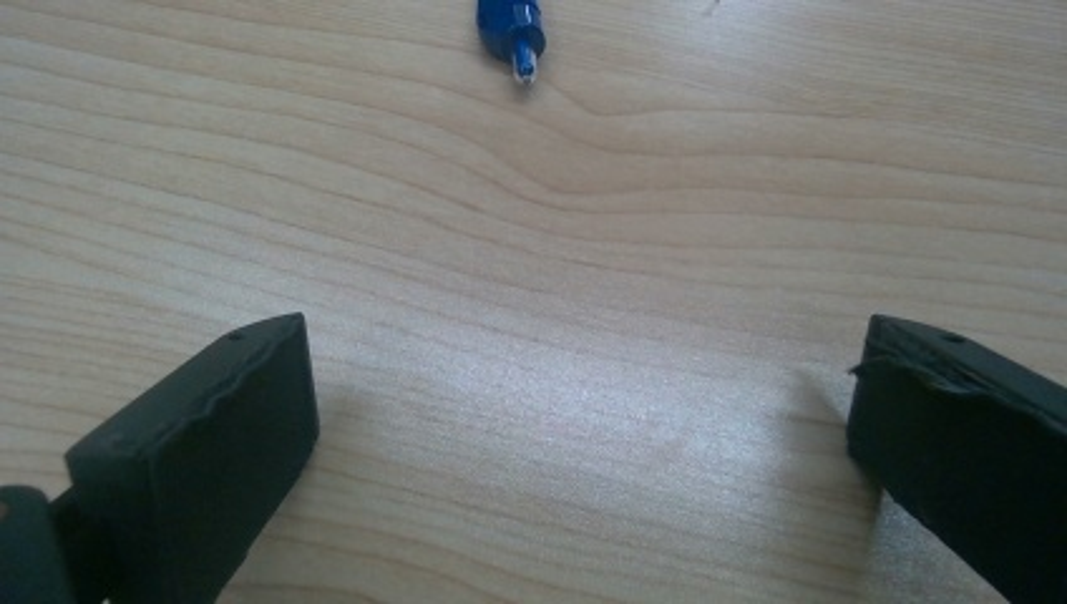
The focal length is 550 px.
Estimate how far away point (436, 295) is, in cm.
11.0
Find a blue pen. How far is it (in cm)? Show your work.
Pixel: (504, 31)
Endpoints: (484, 42), (544, 42)
Size in pixels = 544 - 484 = 60 px
Actual size ≈ 1.5 cm
Depth = focal length × actual size / size in pixels = 550 × 1.5 / 60 = 13.8 cm
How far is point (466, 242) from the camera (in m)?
0.12
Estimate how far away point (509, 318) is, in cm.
10.8
